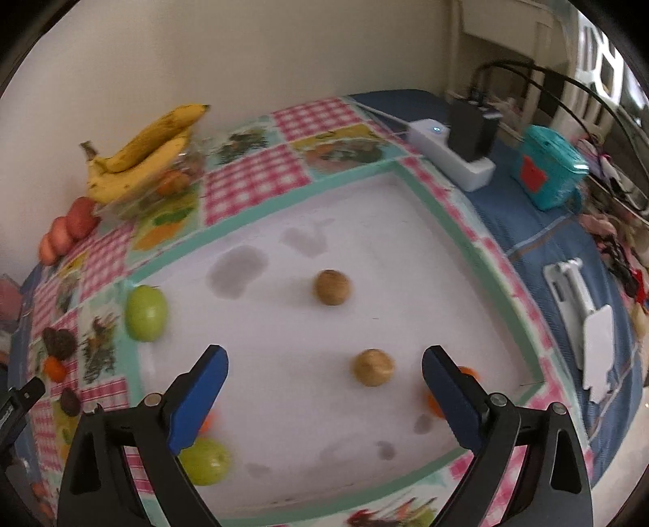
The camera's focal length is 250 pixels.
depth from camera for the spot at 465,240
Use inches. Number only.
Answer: 6.6
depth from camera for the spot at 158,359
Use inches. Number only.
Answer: 7.1
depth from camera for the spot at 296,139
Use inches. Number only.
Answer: 12.2
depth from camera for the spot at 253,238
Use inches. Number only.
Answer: 8.7
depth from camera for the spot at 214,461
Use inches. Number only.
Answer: 4.5
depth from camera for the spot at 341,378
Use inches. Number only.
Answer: 6.3
